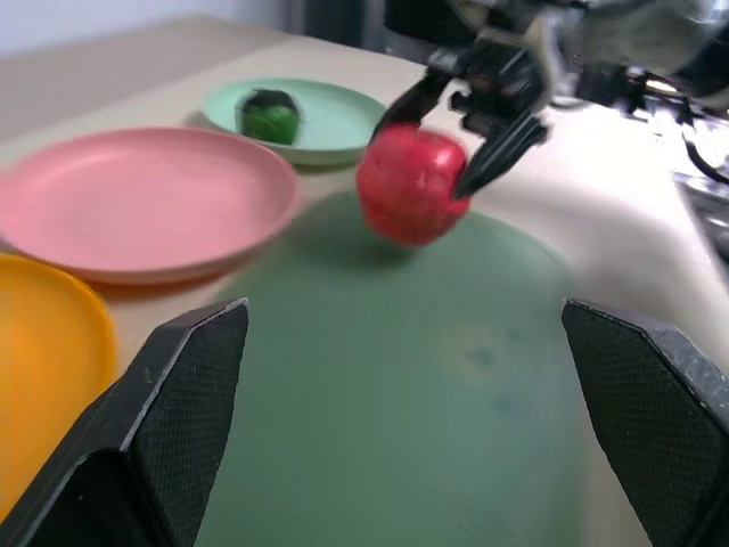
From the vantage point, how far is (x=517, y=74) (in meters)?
0.271

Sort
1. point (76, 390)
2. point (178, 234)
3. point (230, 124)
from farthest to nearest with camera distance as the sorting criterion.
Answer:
point (230, 124), point (178, 234), point (76, 390)

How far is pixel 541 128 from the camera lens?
277 millimetres

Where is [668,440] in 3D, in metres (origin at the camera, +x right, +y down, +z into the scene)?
(0.046, 0.025, 0.067)

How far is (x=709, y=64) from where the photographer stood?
0.971ft

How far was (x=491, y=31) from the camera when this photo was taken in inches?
11.45

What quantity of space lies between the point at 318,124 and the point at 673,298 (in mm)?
358

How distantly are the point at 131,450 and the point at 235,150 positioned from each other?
0.351 m

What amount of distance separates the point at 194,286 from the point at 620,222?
370 mm

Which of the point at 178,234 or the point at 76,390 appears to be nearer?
the point at 76,390

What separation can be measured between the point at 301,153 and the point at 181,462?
0.347 m

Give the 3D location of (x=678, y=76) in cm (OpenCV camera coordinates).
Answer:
(21.8, -13.8, 30.8)

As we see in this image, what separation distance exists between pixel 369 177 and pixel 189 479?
0.813 feet

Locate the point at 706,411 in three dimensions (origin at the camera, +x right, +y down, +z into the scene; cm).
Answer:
(4.6, 1.9, 6.0)

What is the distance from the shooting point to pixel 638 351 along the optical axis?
0.074 metres

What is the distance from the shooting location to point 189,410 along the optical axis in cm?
7.0

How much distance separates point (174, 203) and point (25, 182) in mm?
95

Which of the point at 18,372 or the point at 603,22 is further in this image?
the point at 603,22

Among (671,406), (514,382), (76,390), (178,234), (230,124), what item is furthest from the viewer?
(230,124)

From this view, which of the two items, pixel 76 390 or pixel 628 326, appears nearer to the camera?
pixel 628 326

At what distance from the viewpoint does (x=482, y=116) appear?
0.307m

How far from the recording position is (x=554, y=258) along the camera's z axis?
0.339 m

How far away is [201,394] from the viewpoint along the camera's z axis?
7.4 centimetres
